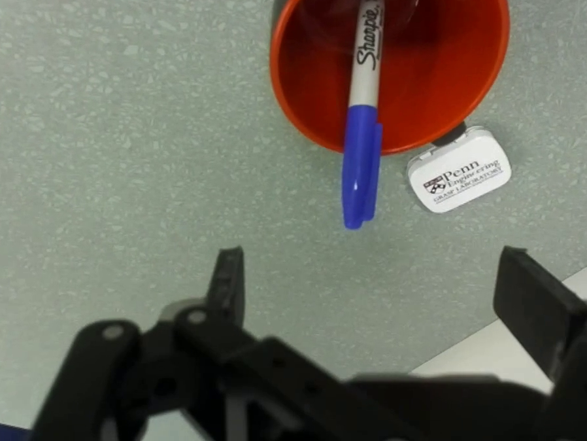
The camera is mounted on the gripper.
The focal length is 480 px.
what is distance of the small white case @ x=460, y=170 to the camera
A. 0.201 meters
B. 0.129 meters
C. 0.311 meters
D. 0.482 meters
C. 0.311 meters
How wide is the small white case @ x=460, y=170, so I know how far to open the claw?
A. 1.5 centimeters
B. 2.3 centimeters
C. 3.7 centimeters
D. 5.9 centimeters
D. 5.9 centimeters
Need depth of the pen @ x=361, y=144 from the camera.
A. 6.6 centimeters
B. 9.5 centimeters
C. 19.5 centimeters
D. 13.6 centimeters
C. 19.5 centimeters
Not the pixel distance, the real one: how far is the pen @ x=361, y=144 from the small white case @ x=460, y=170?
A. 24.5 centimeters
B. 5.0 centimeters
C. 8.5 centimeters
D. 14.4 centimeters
D. 14.4 centimeters
